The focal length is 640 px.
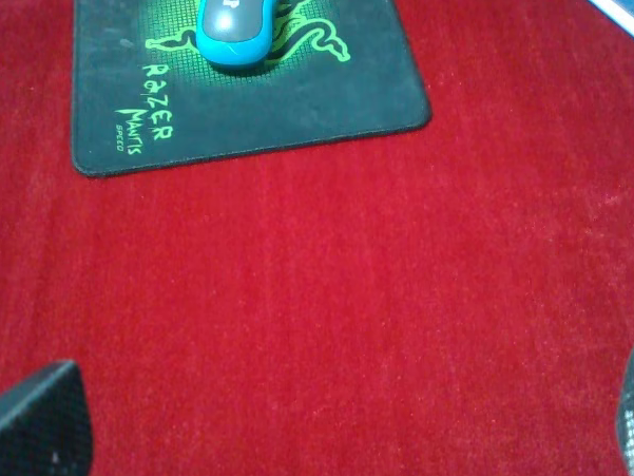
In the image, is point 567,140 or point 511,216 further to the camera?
point 567,140

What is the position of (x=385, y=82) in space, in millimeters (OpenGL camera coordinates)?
(50, 112, -465)

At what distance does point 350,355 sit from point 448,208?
0.391 ft

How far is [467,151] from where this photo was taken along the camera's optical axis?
1.430 feet

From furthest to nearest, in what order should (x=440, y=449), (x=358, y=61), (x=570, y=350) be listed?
(x=358, y=61)
(x=570, y=350)
(x=440, y=449)

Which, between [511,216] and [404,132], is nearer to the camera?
[511,216]

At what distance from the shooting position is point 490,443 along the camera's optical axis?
338 millimetres

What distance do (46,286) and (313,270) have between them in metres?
0.159

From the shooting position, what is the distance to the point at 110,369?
360 mm

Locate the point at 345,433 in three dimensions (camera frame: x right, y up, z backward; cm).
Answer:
(1.5, -10.4, -34.1)

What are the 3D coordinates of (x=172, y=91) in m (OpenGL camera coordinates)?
(-0.103, 0.105, -0.463)

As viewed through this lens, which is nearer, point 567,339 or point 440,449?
point 440,449

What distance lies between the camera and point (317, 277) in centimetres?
38.9

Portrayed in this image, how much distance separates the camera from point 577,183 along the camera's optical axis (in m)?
0.422

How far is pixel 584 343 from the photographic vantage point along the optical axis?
0.366 m

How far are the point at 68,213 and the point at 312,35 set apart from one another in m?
0.222

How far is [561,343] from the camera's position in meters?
0.366

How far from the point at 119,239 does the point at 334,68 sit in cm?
19.8

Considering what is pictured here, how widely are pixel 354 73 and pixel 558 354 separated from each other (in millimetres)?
241

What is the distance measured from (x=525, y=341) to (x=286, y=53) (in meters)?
0.269

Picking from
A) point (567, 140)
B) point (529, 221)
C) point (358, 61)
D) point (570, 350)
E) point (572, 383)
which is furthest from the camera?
point (358, 61)

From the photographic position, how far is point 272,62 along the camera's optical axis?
1.562 feet

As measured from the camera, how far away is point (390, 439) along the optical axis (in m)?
0.340
